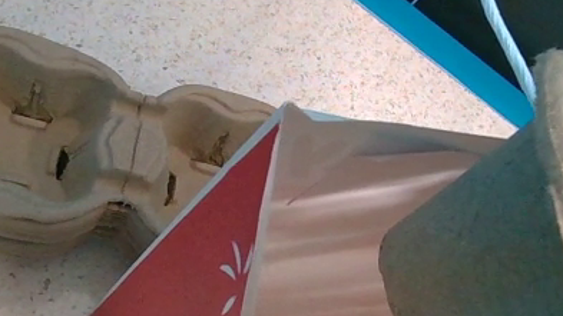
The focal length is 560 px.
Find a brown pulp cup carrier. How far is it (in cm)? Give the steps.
Pixel: (30, 149)
Edge pixels: (44, 253), (100, 63)
Span in pixels = √((100 − 44)² + (253 − 63)²) = 198 px
True span ≈ 10.6 cm
Distance from the camera = focal length × true span ÷ span in pixels = 560 × 10.6 ÷ 198 = 30.0 cm
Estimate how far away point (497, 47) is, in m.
0.580
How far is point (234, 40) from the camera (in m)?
0.475
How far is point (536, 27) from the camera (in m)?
0.546
